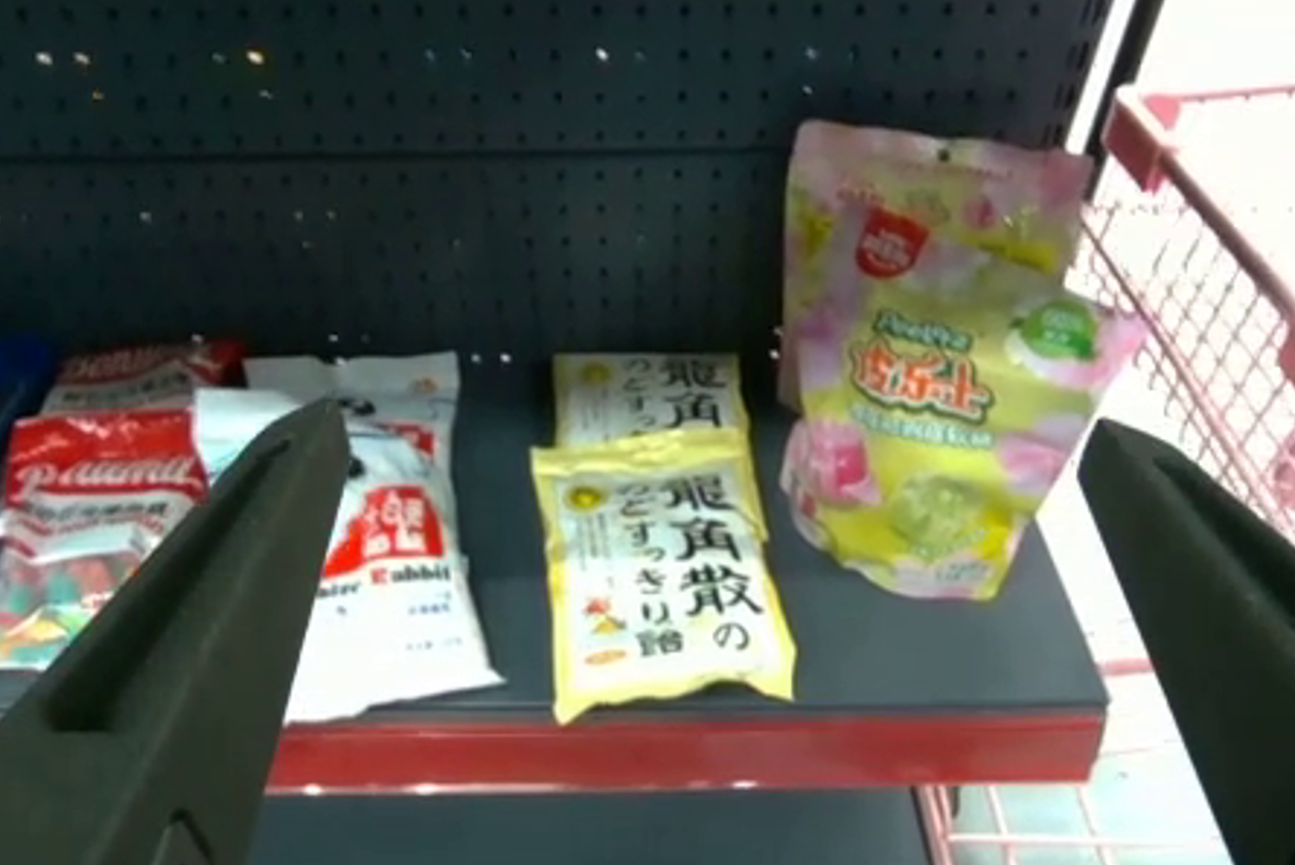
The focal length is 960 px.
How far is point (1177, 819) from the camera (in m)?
0.887
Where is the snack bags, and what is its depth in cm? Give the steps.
Pixel: (653, 543)
Edge pixels: (552, 582), (760, 560)
Apparent size = sqrt((760 - 552)^2 + (582 - 560)^2) = 209 px
Physical size ≈ 11.7 cm
Depth = focal length * physical size / apparent size = 960 * 11.7 / 209 = 53.7 cm
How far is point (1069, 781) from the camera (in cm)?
52.3
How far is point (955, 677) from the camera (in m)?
0.518
